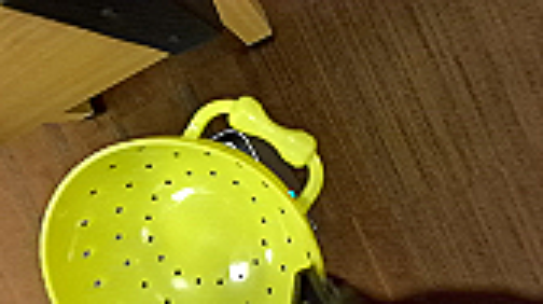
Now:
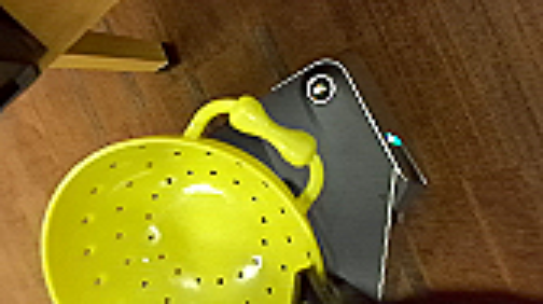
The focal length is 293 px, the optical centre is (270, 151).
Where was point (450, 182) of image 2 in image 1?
[343, 219]
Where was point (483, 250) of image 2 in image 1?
[371, 274]
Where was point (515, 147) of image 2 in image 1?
[386, 190]
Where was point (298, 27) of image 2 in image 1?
[216, 87]
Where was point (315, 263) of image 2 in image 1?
on the gripper
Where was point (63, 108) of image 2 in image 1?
out of view
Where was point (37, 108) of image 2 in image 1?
out of view
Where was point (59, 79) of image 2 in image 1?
out of view
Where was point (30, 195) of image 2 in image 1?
out of view
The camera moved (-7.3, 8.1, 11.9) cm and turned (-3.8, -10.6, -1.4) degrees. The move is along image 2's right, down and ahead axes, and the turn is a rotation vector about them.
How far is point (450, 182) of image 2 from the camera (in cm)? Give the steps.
Match in image 1: (343, 219)
Lens distortion: small
With the camera's turn undone = (343, 219) rotated by (3.8, 10.6, 1.4) degrees = (401, 205)
Parallax in x = 401 - 450 = -49 px
Pixels from centre = 401 - 270 = 131 px
Depth = (focal length * move right - pixels from centre * move ahead) / parallax = (293 * (-7.3) - 131 * 11.9) / (-49) = (-2138.9 - 1558.9) / (-49) = -3697.8 / (-49) = 75.5 cm
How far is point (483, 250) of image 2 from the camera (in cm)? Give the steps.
Match in image 1: (371, 274)
Lens distortion: small
With the camera's turn undone = (371, 274) rotated by (3.8, 10.6, 1.4) degrees = (430, 264)
Parallax in x = 430 - 483 = -53 px
Pixels from centre = 430 - 270 = 160 px
Depth = (focal length * move right - pixels from centre * move ahead) / parallax = (293 * (-7.3) - 160 * 11.9) / (-53) = (-2138.9 - 1904) / (-53) = -4042.9 / (-53) = 76.3 cm
